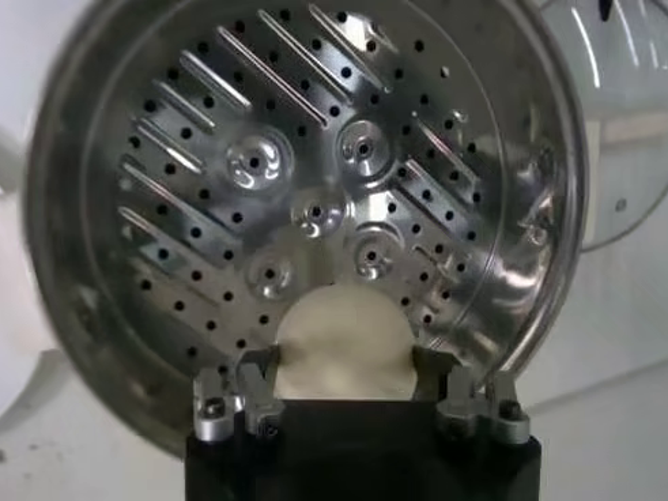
Work out how far the spot at <188, 221> is from the camera's viewpoint. (Unit: millimetres)
276 mm
Work out how far the spot at <603, 109> is from the camera's viewpoint. (Unit: millimetres)
515 mm
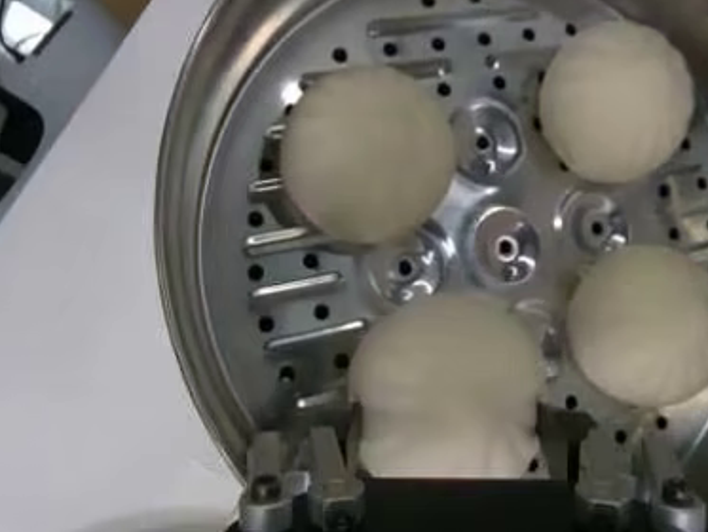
Work out how far the spot at <243, 318> is from the camera's viewpoint. (Unit: millimetres)
274 mm
Work out how far the spot at <340, 209> is from the camera's viewpoint. (Unit: millimetres)
269 mm
